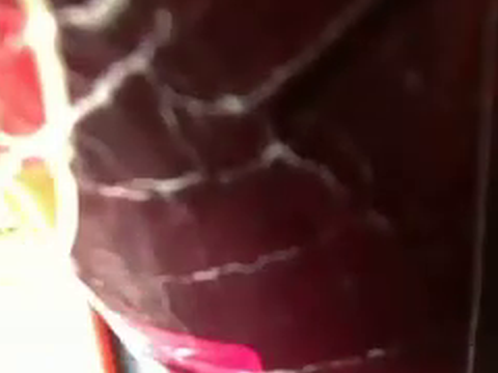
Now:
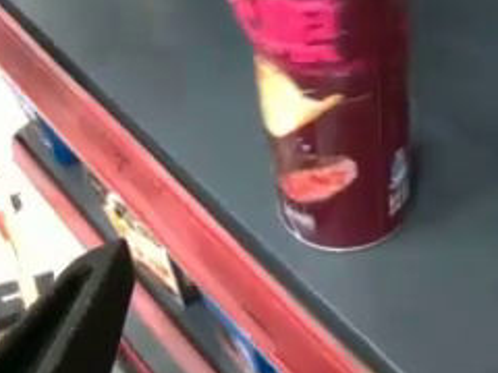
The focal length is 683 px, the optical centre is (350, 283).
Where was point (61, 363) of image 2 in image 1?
on the gripper
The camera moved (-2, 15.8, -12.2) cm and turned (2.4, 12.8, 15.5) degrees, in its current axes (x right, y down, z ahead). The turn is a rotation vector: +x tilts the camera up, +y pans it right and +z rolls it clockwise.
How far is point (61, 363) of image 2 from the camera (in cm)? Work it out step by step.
Match in image 1: it moves with the camera, so can't triangulate
Estimated depth ≈ 9.0 cm
